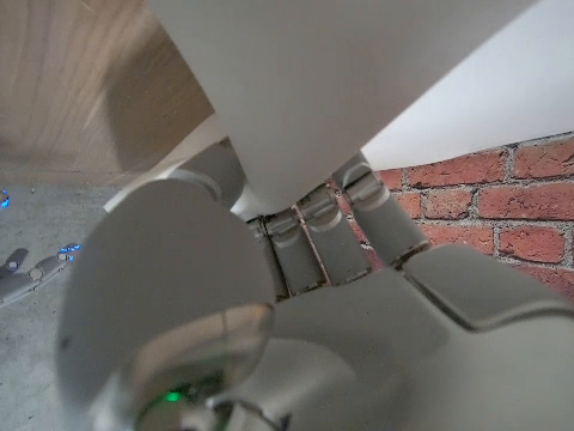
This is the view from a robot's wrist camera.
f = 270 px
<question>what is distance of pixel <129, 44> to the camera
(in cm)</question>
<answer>Looks like 14.8 cm.</answer>
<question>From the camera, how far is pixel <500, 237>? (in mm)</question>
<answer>Around 543 mm.</answer>
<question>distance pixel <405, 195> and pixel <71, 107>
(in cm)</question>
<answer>Around 64.4 cm, point to point.</answer>
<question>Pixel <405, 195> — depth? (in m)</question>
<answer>About 0.659 m.</answer>
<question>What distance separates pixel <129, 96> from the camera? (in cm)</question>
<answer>I'd say 21.0 cm.</answer>
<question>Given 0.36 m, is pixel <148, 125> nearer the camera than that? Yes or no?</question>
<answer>Yes</answer>
